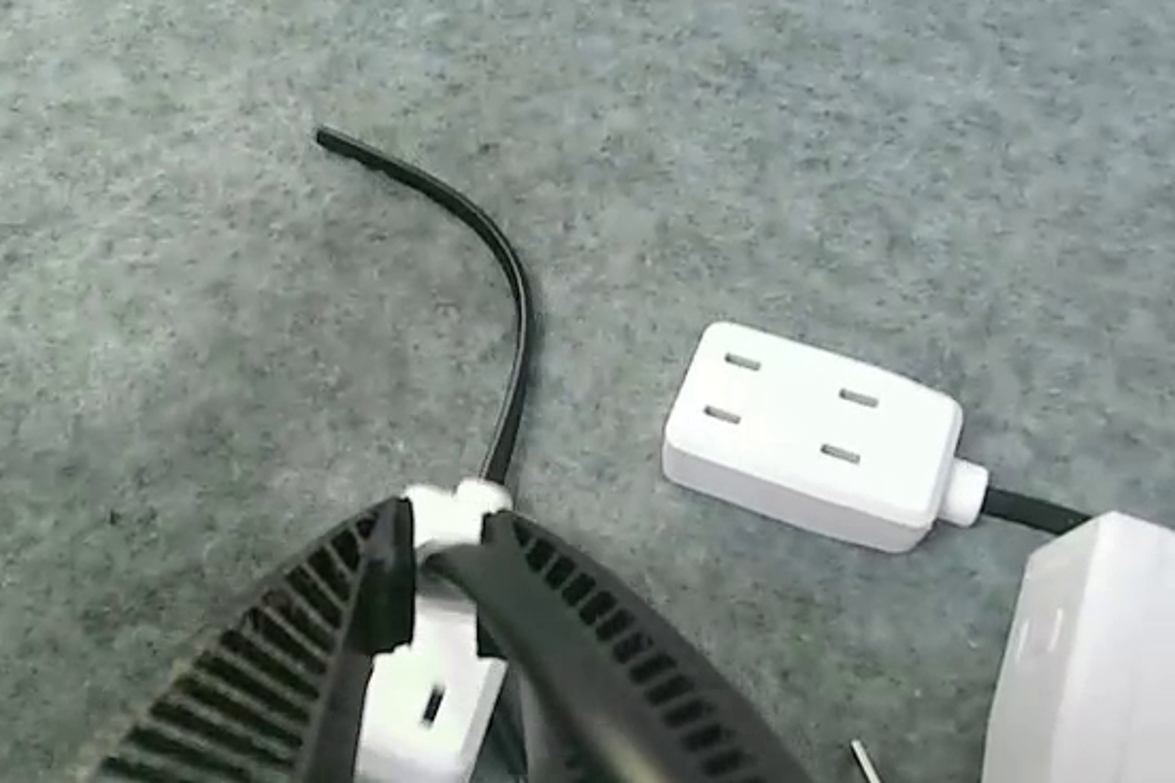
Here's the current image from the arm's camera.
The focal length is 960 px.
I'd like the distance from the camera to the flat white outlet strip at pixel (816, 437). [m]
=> Around 0.173 meters.
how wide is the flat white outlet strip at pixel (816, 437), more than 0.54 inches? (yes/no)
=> yes
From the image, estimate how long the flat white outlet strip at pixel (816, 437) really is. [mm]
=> My estimate is 57 millimeters.
